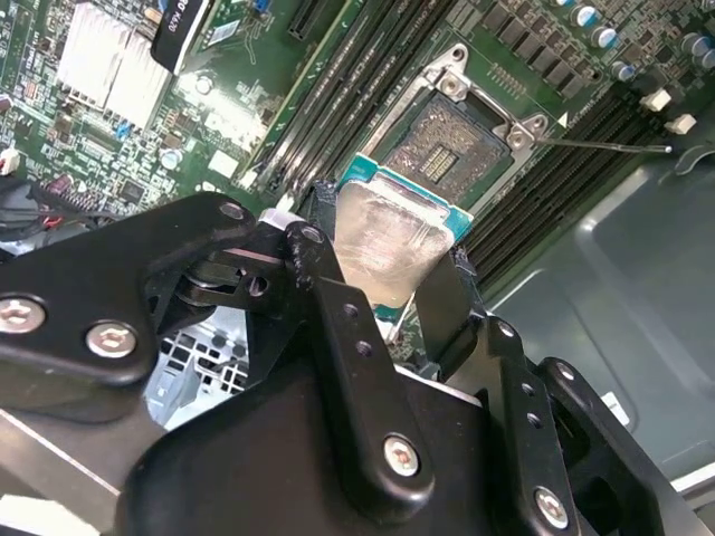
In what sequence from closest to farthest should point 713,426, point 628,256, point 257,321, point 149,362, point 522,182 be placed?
point 149,362, point 257,321, point 713,426, point 628,256, point 522,182

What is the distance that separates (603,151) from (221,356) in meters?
0.280

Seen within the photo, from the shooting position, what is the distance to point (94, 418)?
59 millimetres

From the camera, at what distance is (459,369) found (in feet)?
0.376

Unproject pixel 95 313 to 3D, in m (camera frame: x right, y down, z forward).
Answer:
(-0.037, 0.007, 0.063)

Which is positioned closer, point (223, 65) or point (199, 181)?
point (223, 65)

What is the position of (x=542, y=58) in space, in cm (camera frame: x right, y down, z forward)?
(8.7, -9.7, 20.5)

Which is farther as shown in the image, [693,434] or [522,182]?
[522,182]

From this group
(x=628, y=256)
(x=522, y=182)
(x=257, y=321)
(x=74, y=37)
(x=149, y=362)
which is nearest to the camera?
(x=149, y=362)

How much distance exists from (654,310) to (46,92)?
0.310m

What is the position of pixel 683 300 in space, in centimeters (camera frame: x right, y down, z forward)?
(14.1, 1.5, 18.8)

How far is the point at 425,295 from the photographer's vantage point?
0.496 feet

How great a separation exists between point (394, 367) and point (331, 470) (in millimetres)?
22

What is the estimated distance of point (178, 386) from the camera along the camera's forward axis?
0.853 ft

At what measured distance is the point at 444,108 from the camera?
0.221 m

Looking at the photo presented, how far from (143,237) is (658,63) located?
0.799 ft

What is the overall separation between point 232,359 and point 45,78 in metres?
0.208

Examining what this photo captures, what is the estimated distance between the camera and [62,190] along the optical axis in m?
0.248

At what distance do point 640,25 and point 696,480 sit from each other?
0.628ft

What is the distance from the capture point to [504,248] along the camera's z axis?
269mm

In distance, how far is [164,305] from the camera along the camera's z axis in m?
0.090

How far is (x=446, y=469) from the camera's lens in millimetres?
72
